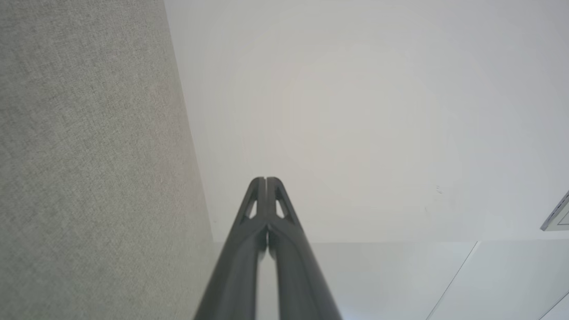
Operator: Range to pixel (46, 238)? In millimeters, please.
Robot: 139 millimeters
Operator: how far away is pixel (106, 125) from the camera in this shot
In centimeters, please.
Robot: 18.6 centimeters
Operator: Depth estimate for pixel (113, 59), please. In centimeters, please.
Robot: 19.3 centimeters
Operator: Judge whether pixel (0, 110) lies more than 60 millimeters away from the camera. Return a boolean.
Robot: true
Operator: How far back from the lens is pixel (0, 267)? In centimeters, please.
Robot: 11.4 centimeters
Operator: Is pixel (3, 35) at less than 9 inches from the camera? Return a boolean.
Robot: true
